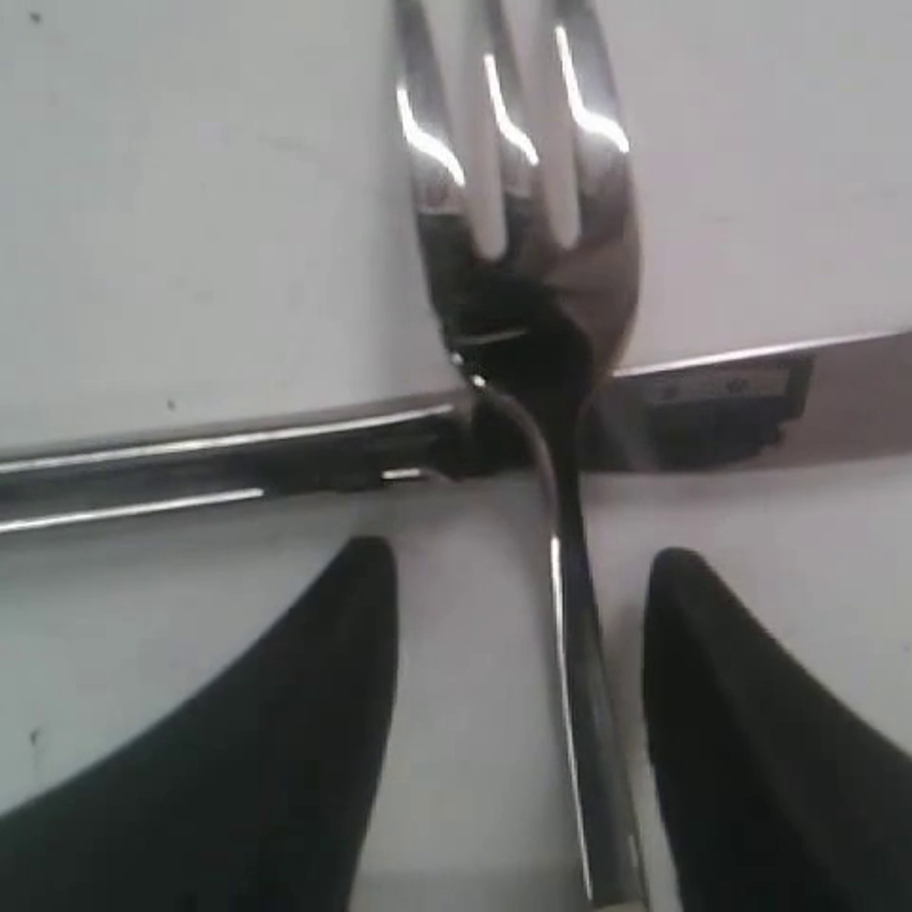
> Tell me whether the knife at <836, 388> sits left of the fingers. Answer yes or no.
No.
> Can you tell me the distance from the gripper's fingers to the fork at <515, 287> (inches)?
1.9 inches.
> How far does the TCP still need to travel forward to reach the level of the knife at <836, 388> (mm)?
9 millimetres.
